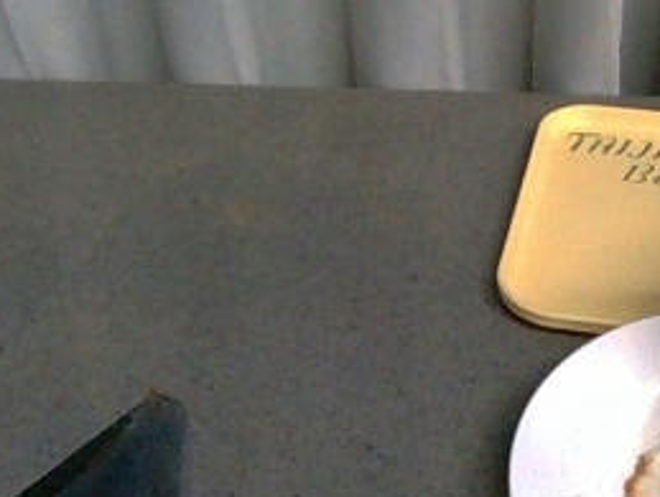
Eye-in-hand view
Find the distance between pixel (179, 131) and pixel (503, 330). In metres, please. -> Close to 0.302 m.
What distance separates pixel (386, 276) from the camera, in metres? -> Pixel (386, 276) sits about 0.544 m away.
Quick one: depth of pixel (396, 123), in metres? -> Around 0.685 m.
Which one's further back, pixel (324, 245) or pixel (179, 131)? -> Probably pixel (179, 131).
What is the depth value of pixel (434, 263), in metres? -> That's 0.549 m.
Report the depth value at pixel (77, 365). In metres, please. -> Around 0.508 m.
